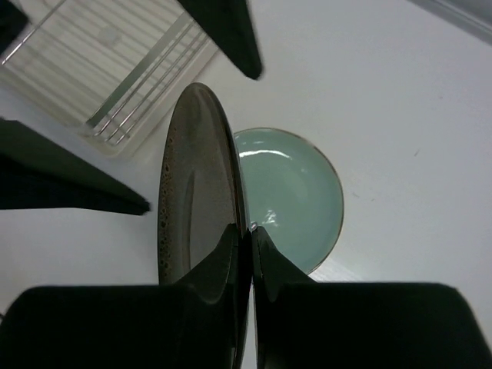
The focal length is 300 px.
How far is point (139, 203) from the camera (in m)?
0.134
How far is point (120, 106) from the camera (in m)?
0.308
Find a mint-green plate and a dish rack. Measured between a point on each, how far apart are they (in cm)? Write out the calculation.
Mint-green plate: pixel (294, 195), depth ≈ 39.3 cm
Dish rack: pixel (104, 65), depth ≈ 42.6 cm
Gap across the image ≈ 32.2 cm
Depth gap = 42.6 - 39.3 = 3.3 cm
Distance = √(gap across the image² + depth gap²) = √(32.2² + 3.3²) = 32.4 cm
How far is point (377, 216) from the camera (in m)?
0.391
